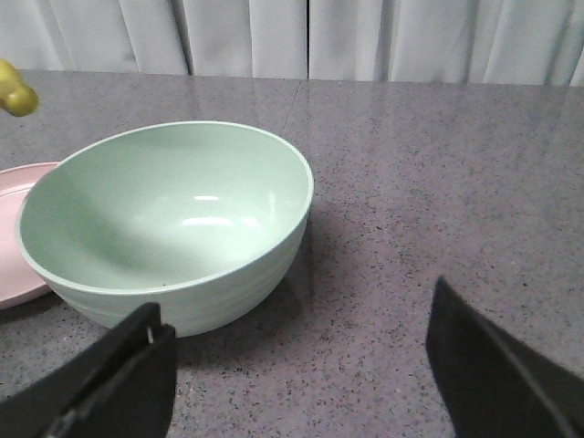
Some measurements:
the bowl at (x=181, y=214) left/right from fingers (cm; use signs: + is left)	10.2
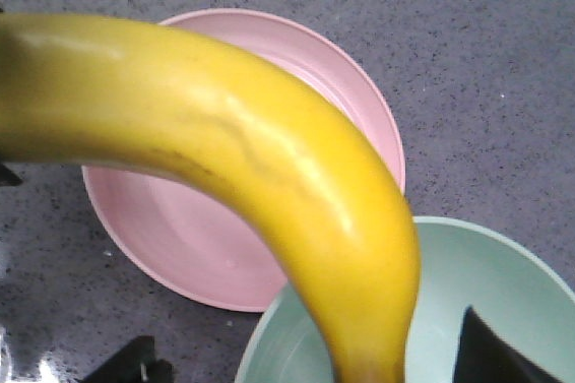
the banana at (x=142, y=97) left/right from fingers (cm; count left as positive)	4.1
